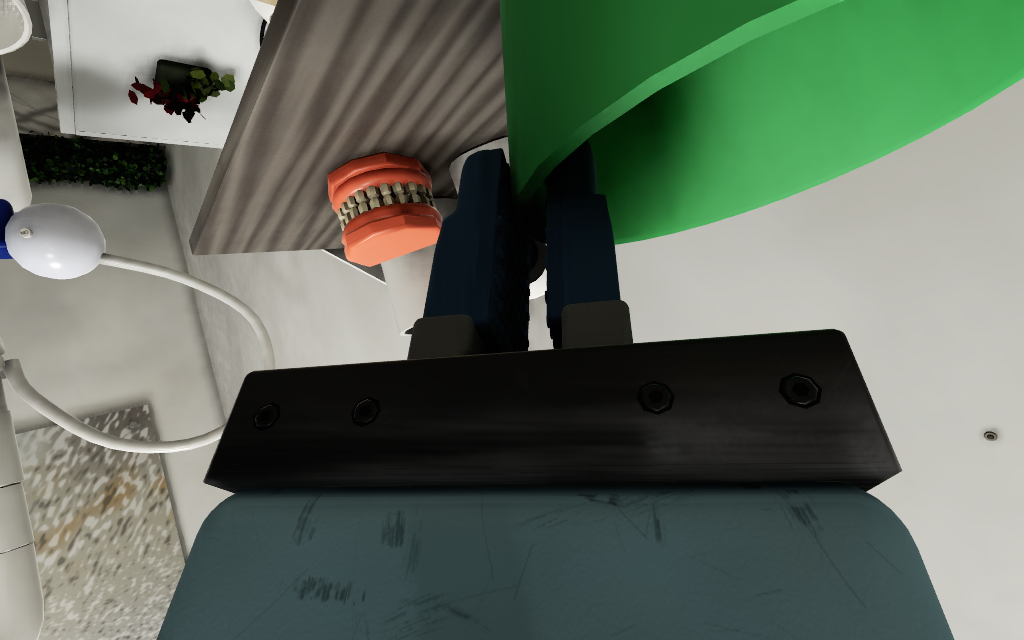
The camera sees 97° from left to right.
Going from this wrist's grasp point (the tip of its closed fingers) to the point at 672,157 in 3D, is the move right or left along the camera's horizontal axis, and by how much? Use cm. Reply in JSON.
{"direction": "right", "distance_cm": 5.0}

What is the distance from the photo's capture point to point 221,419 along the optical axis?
1.799 metres

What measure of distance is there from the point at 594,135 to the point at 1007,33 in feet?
0.318

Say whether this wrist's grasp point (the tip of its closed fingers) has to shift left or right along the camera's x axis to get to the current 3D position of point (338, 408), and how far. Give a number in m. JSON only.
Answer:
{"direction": "left", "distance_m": 0.035}

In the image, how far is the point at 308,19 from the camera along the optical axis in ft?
0.735

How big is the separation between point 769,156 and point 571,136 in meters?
0.109

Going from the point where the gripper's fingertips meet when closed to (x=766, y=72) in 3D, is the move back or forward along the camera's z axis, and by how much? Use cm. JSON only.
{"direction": "forward", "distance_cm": 2.0}

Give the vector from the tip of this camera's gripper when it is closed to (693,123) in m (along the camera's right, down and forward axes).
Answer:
(0.056, -0.036, 0.033)

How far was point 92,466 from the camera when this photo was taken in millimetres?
1508

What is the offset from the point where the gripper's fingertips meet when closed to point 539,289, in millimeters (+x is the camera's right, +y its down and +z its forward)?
(17, 6, 280)

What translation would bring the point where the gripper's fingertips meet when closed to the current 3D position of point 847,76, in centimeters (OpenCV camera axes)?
(8.9, -3.7, 0.4)

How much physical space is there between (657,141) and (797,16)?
4.24 inches

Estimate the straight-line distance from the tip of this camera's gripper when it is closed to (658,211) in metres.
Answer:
0.058

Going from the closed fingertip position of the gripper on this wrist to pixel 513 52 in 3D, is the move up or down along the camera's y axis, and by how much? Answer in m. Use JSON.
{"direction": "up", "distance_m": 0.025}

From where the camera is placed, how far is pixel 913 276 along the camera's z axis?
0.304 meters

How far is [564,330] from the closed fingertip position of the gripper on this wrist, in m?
0.060

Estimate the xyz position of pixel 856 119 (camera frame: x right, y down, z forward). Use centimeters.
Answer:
(10.0, -5.8, 13.3)

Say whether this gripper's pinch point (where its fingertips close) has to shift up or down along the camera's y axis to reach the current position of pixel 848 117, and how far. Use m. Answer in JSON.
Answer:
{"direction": "up", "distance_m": 0.027}

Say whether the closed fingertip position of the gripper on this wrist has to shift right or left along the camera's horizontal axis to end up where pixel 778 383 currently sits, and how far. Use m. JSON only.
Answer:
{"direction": "right", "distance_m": 0.028}

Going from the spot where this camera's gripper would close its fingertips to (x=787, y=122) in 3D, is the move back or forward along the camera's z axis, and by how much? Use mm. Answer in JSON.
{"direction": "forward", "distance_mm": 20}
